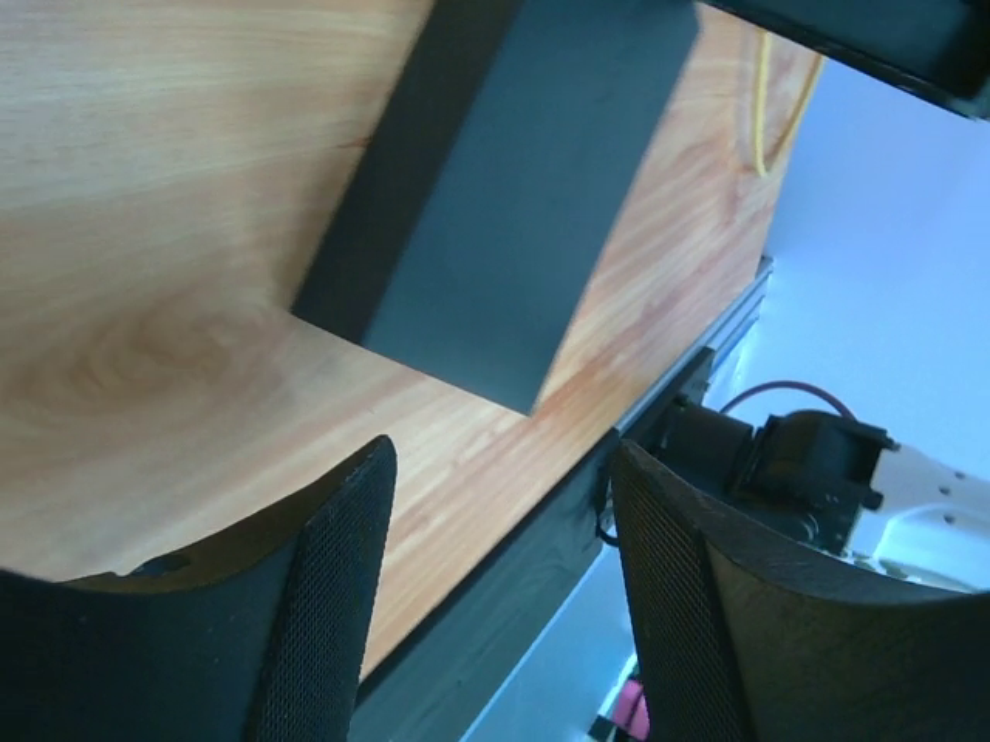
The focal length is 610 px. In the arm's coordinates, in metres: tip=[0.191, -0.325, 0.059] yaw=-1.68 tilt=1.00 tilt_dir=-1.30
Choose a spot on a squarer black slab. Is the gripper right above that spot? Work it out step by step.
Squarer black slab: at (495, 201)
Where the gripper would land: (356, 392)
Gap right in the image ≈ 0.032 m
Gap up in the image ≈ 0.052 m
Image right, in the arm's axes = (cos(yaw), sin(yaw)) = (cos(-1.68), sin(-1.68)) = (-0.109, -0.994)
Image up, in the arm's axes = (-sin(yaw), cos(yaw)) = (0.994, -0.109)
Move = gap right · image right + gap up · image up = 0.032 · (-0.109, -0.994) + 0.052 · (0.994, -0.109) = (0.048, -0.037) m
New position = tip + move = (0.191, -0.325) + (0.048, -0.037) = (0.239, -0.362) m
Distance to move = √(0.048² + (-0.037)²) = 0.061 m
Lined up (within 0.02 m)? 0.061 ≥ 0.02, so no
